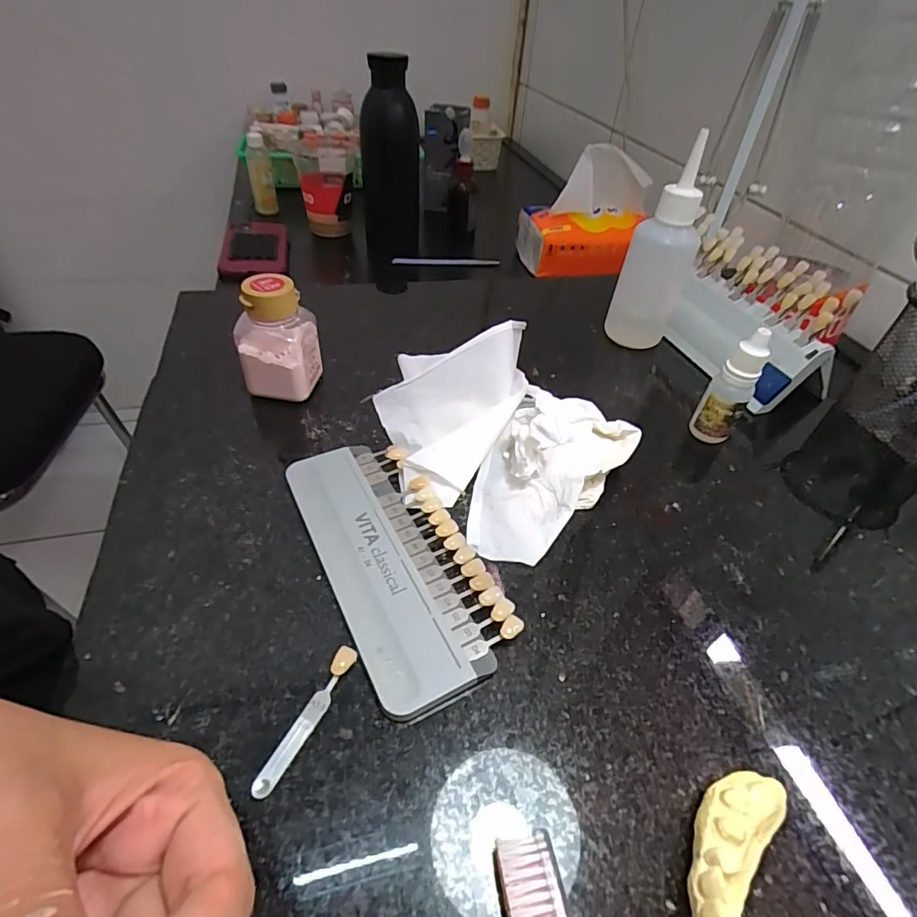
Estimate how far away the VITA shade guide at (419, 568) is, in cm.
24.6
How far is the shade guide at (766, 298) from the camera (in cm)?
38.8
